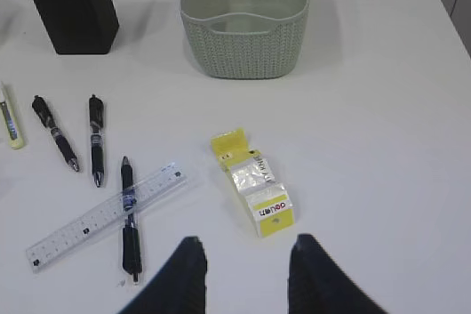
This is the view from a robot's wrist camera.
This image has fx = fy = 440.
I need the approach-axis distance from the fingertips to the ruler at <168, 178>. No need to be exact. 29 cm.
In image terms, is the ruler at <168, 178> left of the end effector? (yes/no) Yes.
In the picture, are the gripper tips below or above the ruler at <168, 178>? Below.
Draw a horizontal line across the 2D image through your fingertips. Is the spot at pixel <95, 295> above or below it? Below.
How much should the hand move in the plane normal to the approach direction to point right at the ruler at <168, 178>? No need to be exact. 7 cm left / 13 cm down.
